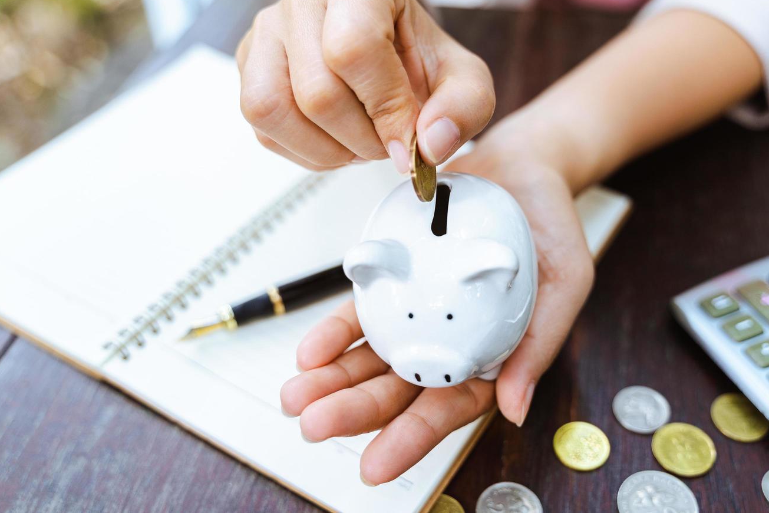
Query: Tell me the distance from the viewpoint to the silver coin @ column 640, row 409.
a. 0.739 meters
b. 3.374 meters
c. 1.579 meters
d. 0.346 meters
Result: d.
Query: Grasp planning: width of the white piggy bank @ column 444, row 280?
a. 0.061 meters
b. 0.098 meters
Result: a.
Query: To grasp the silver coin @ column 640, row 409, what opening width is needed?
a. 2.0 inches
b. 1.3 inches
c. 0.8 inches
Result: c.
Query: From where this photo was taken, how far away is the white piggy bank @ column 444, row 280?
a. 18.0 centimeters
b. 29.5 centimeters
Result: b.
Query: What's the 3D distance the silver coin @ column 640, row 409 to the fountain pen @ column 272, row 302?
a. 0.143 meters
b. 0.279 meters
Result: a.
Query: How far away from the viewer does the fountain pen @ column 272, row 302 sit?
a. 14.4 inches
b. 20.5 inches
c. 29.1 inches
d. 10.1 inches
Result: a.
